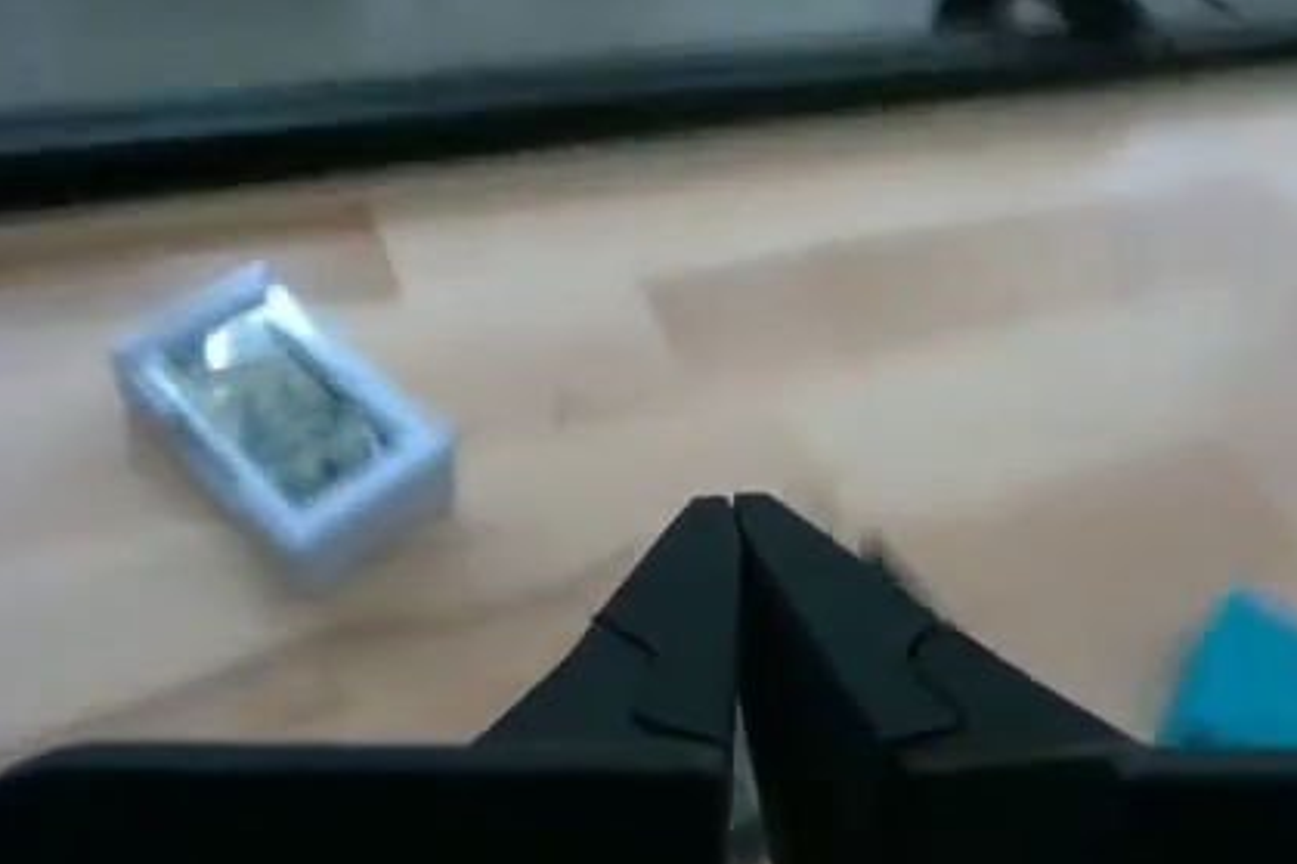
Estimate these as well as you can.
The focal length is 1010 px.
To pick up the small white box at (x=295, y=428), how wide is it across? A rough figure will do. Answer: 36 mm
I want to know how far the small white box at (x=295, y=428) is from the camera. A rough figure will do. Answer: 183 mm
